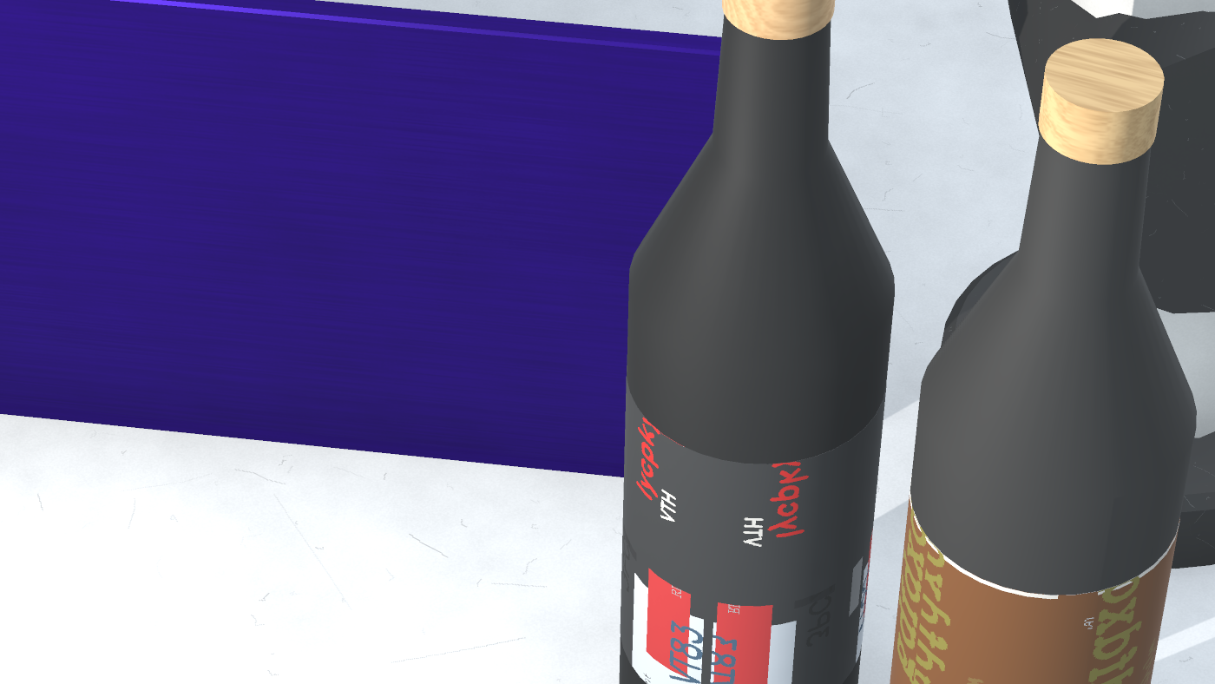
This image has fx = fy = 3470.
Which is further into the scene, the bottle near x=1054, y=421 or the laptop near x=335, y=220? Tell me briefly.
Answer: I think the laptop.
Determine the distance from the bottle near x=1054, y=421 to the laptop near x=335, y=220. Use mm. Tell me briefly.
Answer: Close to 288 millimeters.
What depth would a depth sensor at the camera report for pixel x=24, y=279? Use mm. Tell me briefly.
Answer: About 1152 millimeters.
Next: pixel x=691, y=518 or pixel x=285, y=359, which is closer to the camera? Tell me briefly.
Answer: Pixel x=691, y=518 is closer.
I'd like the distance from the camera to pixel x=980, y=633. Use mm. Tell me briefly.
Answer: Approximately 967 millimeters.
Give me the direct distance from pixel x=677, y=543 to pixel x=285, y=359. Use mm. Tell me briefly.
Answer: Looks like 204 millimeters.
